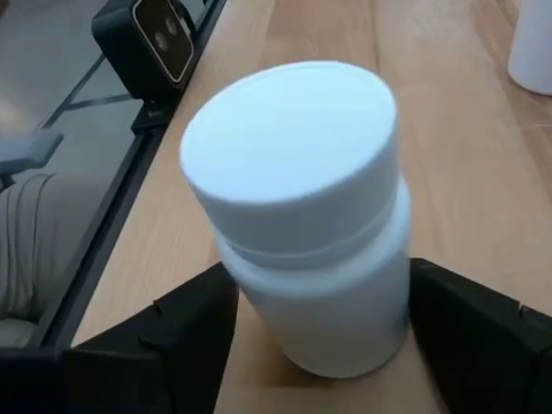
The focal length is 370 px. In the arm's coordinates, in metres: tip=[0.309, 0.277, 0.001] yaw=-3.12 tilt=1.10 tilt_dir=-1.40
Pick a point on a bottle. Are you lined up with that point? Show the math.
Bottle: at (291, 170)
Spot straight below the gripper: (320, 273)
Error right in the picture ≈ 0.007 m (measured in the arm's xy plane; from this camera angle, the point appears left of the landing spot)
Error up in the picture ≈ -0.018 m (measured in the arm's xy plane; from this camera angle, the point appears above the landing spot)
Picture right, in the arm's axes = (cos(yaw), sin(yaw)) = (cos(-3.12), sin(-3.12)) = (-1.000, -0.022)
Picture up, in the arm's axes = (-sin(yaw), cos(yaw)) = (0.022, -1.000)
Move = error right × picture right + error up × picture up = 0.007 × (-1.000, -0.022) + (-0.018) × (0.022, -1.000) = (-0.007, 0.018) m
New position = tip + move = (0.309, 0.277) + (-0.007, 0.018) = (0.302, 0.295) m
Length of the move = √((-0.007)² + 0.018²) = 0.019 m
Lined up (within 0.02 m)? 0.019 < 0.02, so yes
